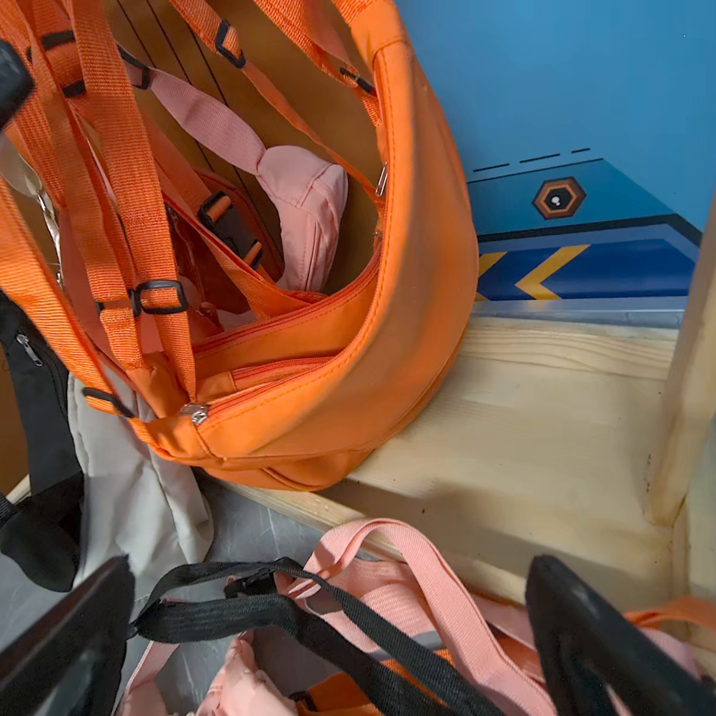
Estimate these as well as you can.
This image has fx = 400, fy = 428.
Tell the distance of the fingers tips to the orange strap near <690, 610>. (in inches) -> 9.4 inches.
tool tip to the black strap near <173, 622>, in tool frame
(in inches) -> Left 4.7 inches; down 8.6 inches; forward 4.8 inches.
